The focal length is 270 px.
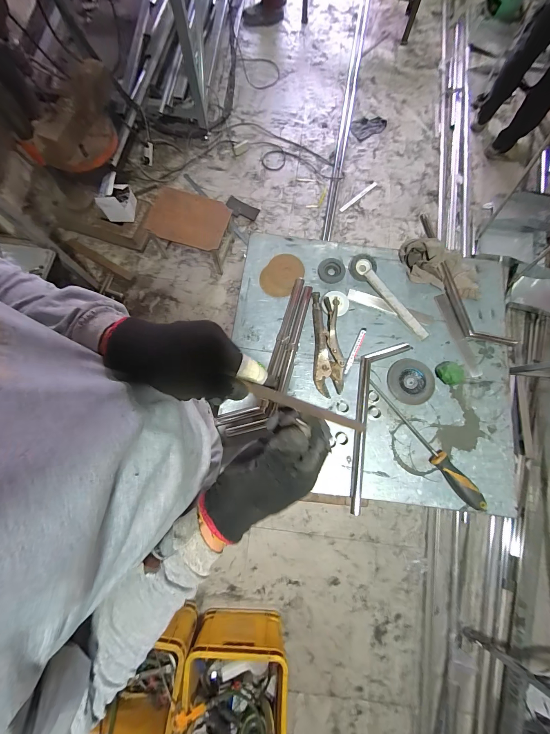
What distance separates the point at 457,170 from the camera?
1896 millimetres

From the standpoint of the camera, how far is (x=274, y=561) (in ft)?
4.177

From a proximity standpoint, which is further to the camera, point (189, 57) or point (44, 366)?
point (189, 57)

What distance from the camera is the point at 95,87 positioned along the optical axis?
1.251 meters

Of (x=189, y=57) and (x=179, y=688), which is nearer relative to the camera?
(x=179, y=688)

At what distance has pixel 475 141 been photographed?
195.1cm

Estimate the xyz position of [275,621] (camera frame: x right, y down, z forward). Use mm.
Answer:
(3, 1114, 1193)

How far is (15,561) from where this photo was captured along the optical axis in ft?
0.503

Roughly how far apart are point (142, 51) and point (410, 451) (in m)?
2.842

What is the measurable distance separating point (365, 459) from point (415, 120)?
99.24 inches

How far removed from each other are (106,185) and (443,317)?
167.3 centimetres

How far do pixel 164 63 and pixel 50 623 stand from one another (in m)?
2.704

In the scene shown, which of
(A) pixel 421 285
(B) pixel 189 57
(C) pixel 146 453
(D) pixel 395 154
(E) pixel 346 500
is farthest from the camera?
(D) pixel 395 154

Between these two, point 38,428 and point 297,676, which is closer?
point 38,428

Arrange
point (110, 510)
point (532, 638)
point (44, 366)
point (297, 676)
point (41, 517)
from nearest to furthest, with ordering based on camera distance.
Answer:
1. point (41, 517)
2. point (44, 366)
3. point (110, 510)
4. point (297, 676)
5. point (532, 638)

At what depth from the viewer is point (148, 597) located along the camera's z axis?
11.00 inches

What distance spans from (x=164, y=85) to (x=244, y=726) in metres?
3.365

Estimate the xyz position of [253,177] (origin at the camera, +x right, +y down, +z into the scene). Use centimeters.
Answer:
(-14.1, -124.3, 178.5)

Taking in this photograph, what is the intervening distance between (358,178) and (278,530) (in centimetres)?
217.8

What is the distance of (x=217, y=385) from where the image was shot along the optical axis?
29.8 cm

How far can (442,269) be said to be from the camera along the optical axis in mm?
607

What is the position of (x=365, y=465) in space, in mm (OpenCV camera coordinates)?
(177, 193, 534)

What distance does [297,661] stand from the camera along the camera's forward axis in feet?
3.934
